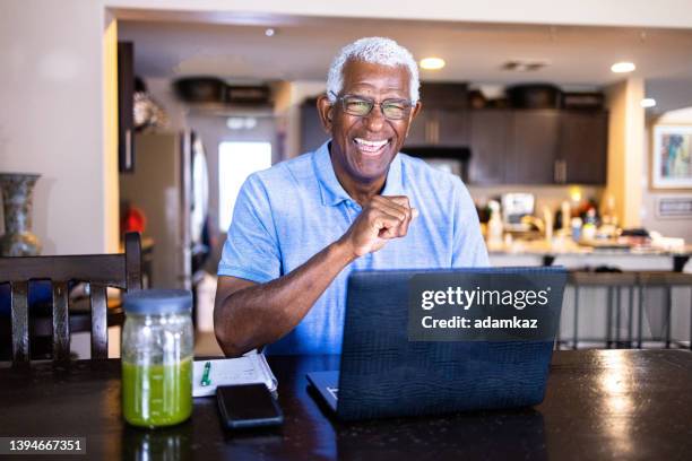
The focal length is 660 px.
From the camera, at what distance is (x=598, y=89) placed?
22.5ft

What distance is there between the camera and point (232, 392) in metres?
0.96

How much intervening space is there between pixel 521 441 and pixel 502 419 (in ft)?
0.25

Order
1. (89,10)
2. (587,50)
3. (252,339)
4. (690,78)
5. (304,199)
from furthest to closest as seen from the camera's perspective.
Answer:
(690,78) > (587,50) > (89,10) > (304,199) > (252,339)

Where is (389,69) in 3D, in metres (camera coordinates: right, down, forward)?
(0.09, -0.35, 1.42)

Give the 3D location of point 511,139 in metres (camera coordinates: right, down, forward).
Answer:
(1.65, -0.91, 6.59)

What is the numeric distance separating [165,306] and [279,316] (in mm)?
421

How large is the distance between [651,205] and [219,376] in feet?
21.2

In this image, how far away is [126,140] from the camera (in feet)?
11.4

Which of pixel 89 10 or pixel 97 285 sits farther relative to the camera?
pixel 89 10

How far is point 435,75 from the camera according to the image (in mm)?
6191

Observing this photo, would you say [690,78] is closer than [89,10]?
No

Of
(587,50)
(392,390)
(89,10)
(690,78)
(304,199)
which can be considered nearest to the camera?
(392,390)

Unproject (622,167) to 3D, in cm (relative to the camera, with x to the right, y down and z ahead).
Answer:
(269, -61, 643)

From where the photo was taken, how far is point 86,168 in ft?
10.2

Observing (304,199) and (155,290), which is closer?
(155,290)

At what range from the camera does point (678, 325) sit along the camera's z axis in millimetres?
4438

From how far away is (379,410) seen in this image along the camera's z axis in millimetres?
887

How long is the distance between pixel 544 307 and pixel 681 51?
5.06m

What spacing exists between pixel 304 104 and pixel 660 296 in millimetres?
3649

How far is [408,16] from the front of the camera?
3.27 meters

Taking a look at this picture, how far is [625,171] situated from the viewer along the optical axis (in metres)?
6.38

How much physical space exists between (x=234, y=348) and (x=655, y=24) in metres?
3.06
